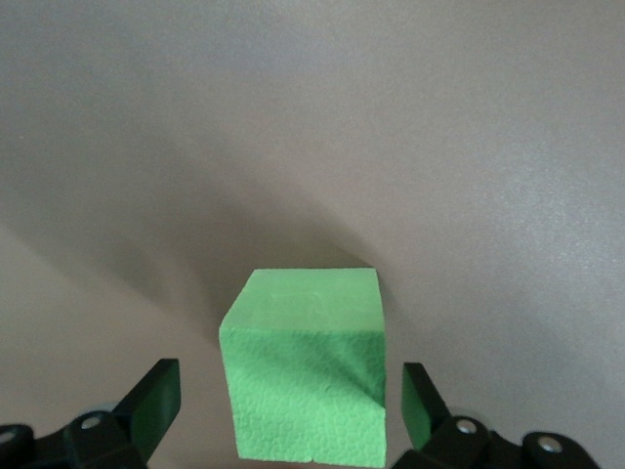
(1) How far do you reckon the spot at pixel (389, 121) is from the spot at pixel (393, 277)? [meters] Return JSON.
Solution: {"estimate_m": 0.07}
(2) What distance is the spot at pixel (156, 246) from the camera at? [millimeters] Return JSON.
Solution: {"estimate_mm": 192}
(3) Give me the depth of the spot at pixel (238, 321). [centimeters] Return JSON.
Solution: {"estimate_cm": 14}
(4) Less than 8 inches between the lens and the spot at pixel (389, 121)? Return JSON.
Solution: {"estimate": true}
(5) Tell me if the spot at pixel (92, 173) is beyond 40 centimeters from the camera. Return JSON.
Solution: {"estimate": false}
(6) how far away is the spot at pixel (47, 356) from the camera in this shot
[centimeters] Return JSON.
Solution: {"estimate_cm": 22}
